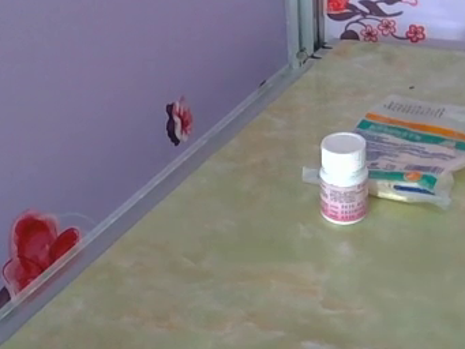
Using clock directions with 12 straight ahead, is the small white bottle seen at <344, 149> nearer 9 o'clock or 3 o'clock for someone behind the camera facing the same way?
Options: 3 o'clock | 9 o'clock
3 o'clock
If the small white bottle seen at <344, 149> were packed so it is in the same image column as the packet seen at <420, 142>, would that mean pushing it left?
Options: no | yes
no
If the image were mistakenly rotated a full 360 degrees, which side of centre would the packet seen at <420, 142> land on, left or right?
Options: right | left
right
